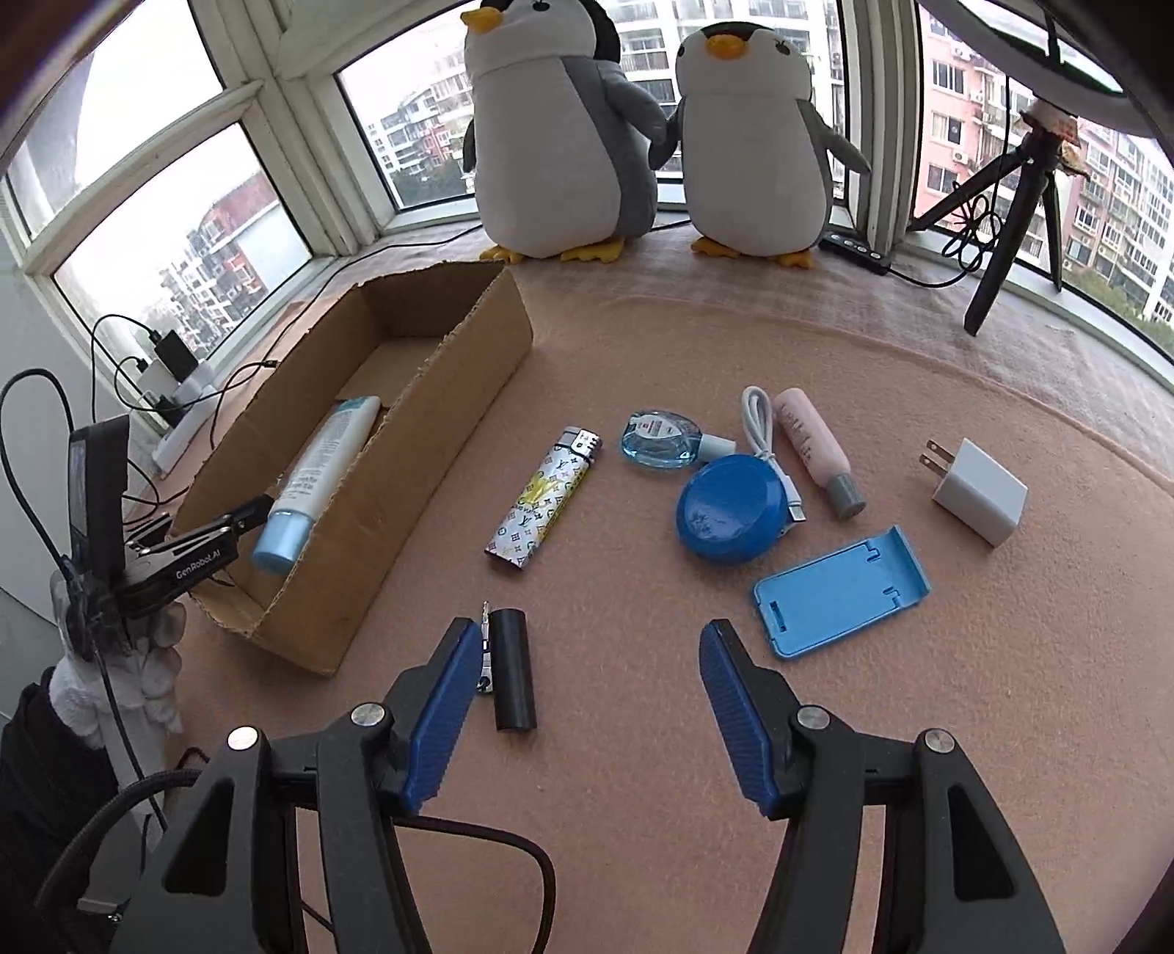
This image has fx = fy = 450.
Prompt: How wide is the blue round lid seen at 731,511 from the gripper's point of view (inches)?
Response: About 2 inches.

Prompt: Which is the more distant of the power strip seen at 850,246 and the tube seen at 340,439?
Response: The power strip, it's more distant.

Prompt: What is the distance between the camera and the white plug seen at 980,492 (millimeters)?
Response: Close to 154 millimeters.

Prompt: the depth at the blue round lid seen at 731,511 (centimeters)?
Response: The camera is 18 centimeters from the blue round lid seen at 731,511.

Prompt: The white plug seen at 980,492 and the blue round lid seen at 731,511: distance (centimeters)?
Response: ~13 centimeters

